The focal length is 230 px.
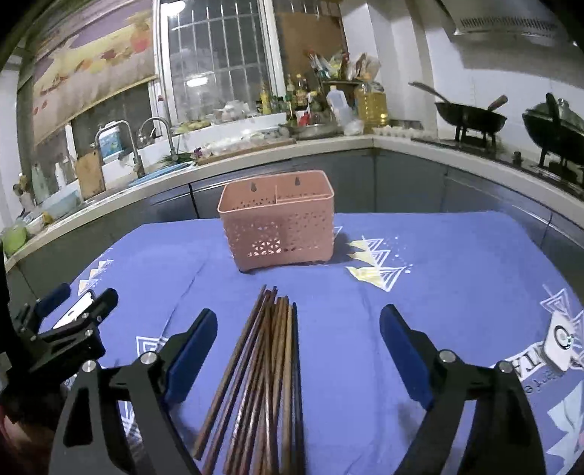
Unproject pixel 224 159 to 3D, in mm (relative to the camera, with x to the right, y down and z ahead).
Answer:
(-245, -285, 791)

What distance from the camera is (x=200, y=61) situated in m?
1.102

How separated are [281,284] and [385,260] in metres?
0.162

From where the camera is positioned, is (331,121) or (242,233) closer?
(242,233)

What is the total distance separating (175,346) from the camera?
0.078 meters

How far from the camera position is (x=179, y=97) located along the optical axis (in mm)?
1142

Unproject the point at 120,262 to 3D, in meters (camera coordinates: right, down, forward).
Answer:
(-0.409, 0.052, 0.438)

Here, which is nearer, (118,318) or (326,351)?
(326,351)

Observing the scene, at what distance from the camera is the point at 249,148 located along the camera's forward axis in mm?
841

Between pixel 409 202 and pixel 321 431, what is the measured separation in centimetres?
82.3

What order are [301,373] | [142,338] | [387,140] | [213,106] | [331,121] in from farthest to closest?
1. [213,106]
2. [331,121]
3. [387,140]
4. [142,338]
5. [301,373]

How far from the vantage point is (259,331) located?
0.826 feet

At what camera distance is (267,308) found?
0.907ft

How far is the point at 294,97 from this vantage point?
1.226 m

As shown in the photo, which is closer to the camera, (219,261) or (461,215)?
(219,261)

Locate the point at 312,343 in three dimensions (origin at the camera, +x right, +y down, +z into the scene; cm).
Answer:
(2.2, 11.4, 23.2)

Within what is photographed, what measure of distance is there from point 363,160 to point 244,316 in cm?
84.1

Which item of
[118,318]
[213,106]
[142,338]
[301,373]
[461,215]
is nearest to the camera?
[301,373]

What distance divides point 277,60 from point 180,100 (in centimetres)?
64.6

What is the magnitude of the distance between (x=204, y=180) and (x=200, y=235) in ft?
1.134

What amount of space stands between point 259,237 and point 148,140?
1.205 meters

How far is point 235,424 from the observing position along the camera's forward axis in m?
0.155

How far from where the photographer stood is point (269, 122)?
120.7 cm
